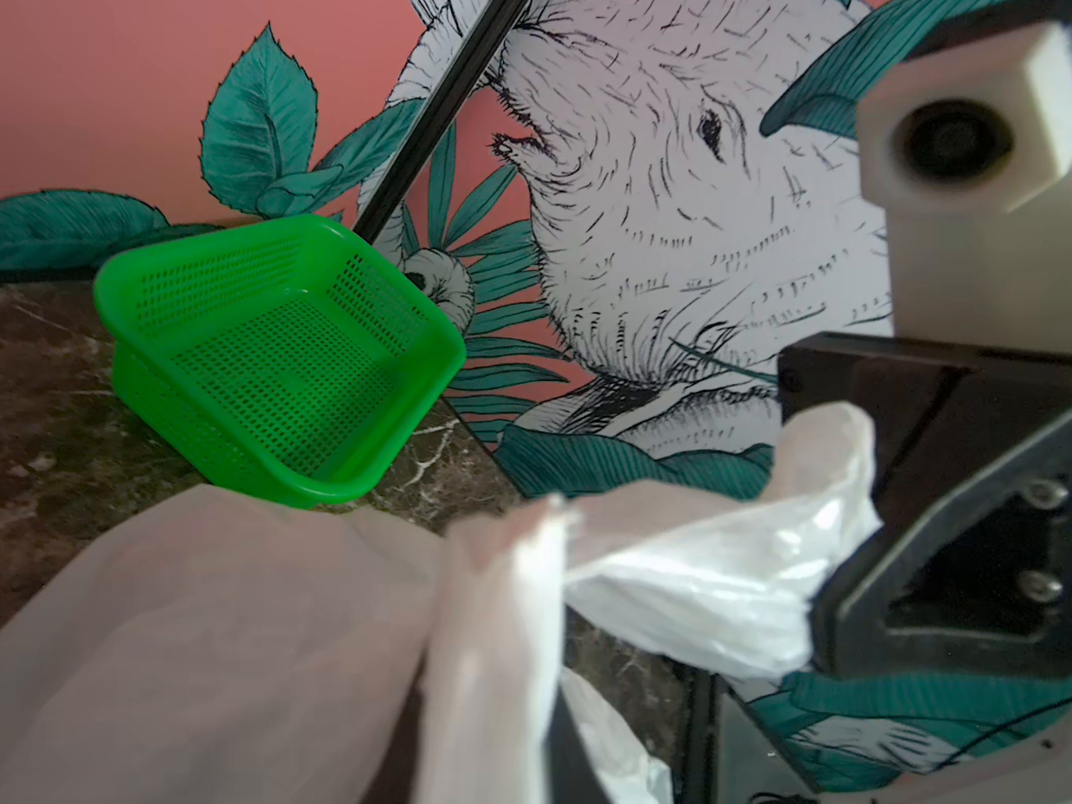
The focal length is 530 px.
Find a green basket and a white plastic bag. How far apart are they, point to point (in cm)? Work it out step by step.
Green basket: pixel (289, 356), depth: about 60.9 cm
White plastic bag: pixel (710, 600), depth: about 9.0 cm
Gap in the image plane: about 25.8 cm
Depth gap = 60.9 - 9.0 = 51.9 cm
Total distance = sqrt(gap in the image plane^2 + depth gap^2) = sqrt(25.8^2 + 51.9^2) = 58.0 cm
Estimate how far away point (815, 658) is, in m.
0.101
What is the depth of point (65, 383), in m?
0.424
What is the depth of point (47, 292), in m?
0.473
